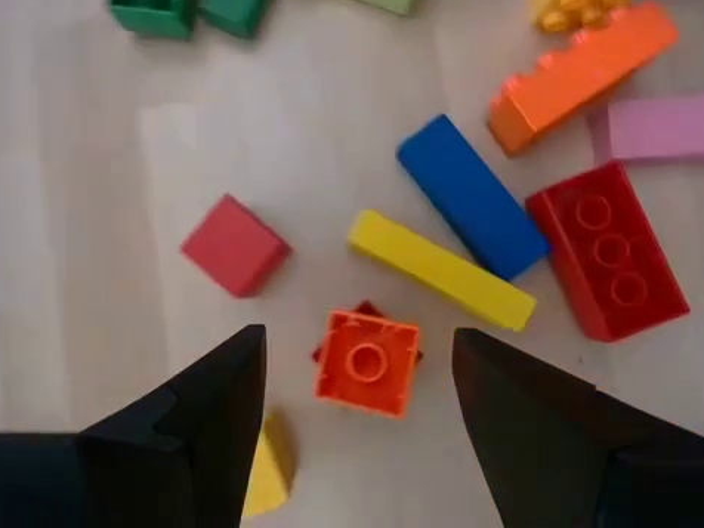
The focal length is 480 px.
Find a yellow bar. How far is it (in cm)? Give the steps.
Location: (440, 269)
Edge pixels: (354, 224), (528, 319)
Size in pixels = sqrt((528 - 354)^2 + (319 - 224)^2) = 198 px
True size: about 7.5 cm
Distance from the camera = focal length * true size / size in pixels = 480 * 7.5 / 198 = 18.2 cm
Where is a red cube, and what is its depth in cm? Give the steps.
Location: (234, 243)
Edge pixels: (210, 278), (259, 221)
Size in pixels = sqrt((259 - 210)^2 + (278 - 221)^2) = 75 px
True size: about 2.9 cm
Distance from the camera = focal length * true size / size in pixels = 480 * 2.9 / 75 = 18.6 cm
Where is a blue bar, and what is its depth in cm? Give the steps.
Location: (469, 194)
Edge pixels: (418, 130), (527, 269)
Size in pixels = sqrt((527 - 418)^2 + (269 - 130)^2) = 177 px
True size: about 7.2 cm
Distance from the camera = focal length * true size / size in pixels = 480 * 7.2 / 177 = 19.5 cm
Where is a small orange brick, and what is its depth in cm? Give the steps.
Location: (367, 363)
Edge pixels: (357, 408), (378, 318)
Size in pixels = sqrt((378 - 357)^2 + (408 - 318)^2) = 92 px
True size: about 3.2 cm
Distance from the camera = focal length * true size / size in pixels = 480 * 3.2 / 92 = 16.7 cm
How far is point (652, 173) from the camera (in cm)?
20.4
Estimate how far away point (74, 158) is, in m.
0.225
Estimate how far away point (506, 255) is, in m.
0.194
